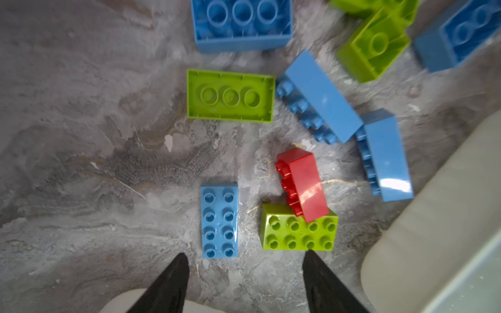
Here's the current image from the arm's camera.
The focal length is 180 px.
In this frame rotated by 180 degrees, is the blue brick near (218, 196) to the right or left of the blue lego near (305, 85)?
right
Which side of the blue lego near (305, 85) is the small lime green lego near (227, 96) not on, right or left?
right
